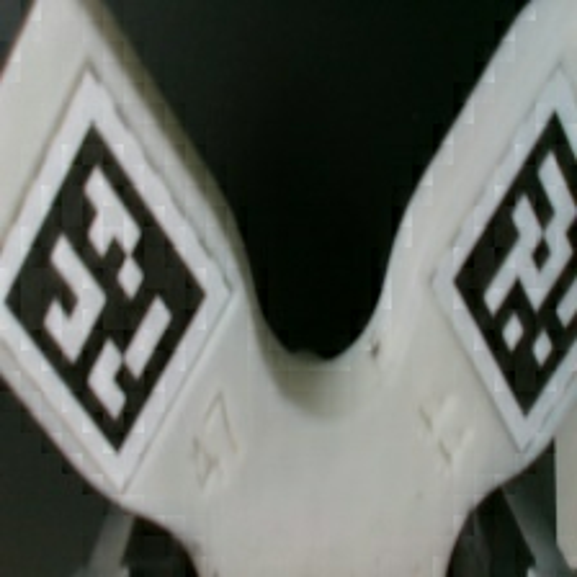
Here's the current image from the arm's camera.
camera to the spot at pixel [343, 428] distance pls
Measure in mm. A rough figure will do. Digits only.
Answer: 65
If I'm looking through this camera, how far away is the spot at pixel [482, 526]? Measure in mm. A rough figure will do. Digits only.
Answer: 74
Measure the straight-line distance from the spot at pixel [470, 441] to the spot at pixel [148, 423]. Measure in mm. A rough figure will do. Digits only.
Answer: 51
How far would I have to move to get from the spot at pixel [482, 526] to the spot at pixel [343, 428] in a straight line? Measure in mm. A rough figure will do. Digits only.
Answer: 30
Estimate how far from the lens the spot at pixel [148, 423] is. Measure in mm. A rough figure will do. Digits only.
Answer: 62
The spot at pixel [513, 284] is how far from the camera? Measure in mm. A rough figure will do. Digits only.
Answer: 63
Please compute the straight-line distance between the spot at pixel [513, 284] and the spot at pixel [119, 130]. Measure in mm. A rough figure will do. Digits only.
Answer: 59
